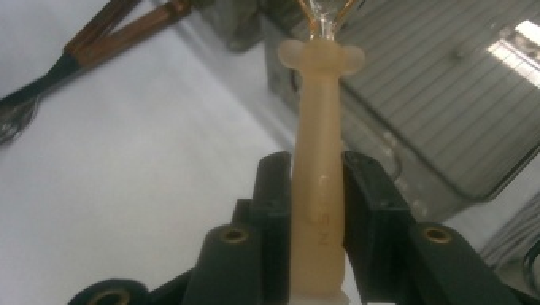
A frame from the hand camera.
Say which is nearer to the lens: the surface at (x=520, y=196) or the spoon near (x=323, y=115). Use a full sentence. Of the surface at (x=520, y=196) and the spoon near (x=323, y=115), nearest the camera position is the spoon near (x=323, y=115).
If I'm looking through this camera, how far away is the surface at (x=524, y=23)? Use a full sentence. The surface at (x=524, y=23) appears at a camera distance of 269 millimeters.
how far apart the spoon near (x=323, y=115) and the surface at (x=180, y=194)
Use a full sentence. Between the spoon near (x=323, y=115) and the surface at (x=180, y=194), the distance is 164 millimeters.
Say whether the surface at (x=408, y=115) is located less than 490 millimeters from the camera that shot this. yes
